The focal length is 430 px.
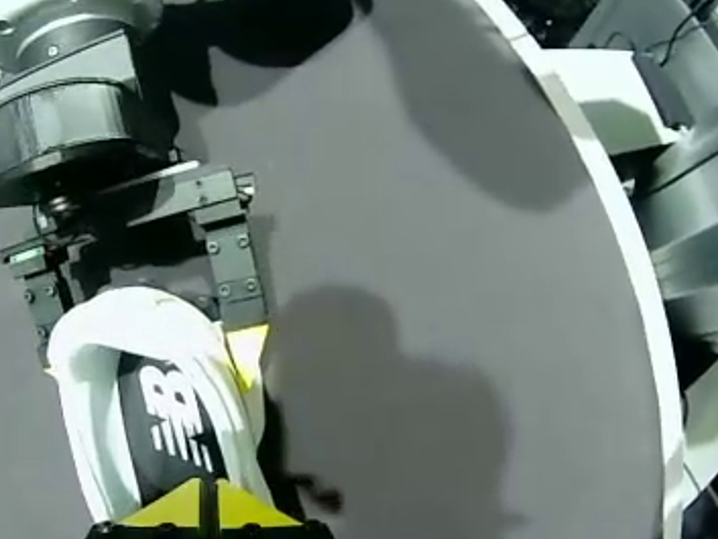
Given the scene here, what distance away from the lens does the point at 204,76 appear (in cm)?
28.8

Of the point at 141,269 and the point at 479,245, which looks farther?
the point at 479,245

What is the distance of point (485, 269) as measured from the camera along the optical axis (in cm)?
28.4

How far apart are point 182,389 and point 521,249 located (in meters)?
0.24

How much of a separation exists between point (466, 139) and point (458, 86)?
51 mm

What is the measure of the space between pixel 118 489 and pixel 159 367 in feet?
0.22

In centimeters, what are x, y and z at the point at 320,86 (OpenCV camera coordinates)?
(-2.1, -13.5, 29.9)

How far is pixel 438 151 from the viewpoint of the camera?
301 millimetres

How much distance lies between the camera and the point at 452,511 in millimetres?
244

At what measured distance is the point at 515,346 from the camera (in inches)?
10.87

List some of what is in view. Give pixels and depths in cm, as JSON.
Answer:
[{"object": "dark insole", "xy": [167, 430], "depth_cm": 18.9}]

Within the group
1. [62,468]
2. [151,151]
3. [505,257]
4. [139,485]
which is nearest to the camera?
[151,151]

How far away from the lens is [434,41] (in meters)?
0.33

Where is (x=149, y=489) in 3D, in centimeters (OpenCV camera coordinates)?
(-10.3, 11.4, 18.1)

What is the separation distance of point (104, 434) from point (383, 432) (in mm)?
159

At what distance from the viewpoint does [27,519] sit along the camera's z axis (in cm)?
18.9

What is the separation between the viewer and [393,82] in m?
0.31
